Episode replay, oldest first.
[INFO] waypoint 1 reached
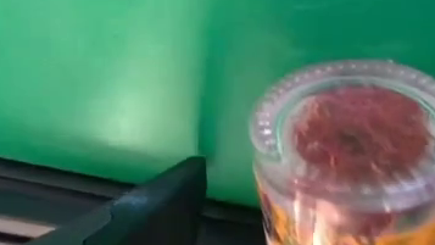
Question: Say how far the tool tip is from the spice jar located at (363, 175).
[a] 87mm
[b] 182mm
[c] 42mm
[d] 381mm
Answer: [c]

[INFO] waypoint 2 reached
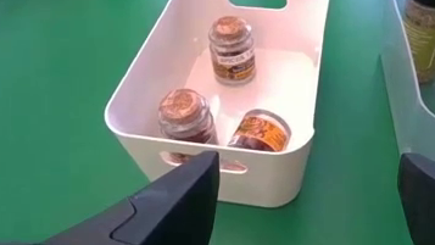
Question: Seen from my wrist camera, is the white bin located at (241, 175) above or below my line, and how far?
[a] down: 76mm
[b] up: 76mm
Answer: [a]

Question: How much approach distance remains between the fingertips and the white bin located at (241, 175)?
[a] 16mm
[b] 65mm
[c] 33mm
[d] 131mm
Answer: [d]

